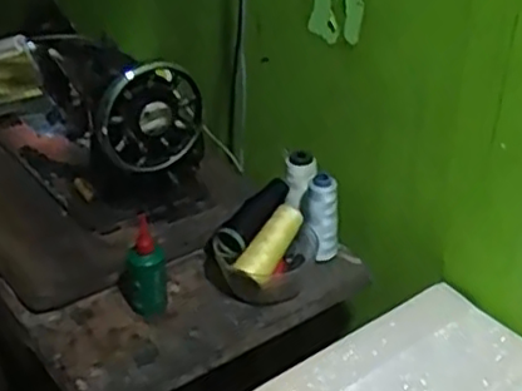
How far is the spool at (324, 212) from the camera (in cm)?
94.9
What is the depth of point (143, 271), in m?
0.844
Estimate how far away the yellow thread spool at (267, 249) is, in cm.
91.0
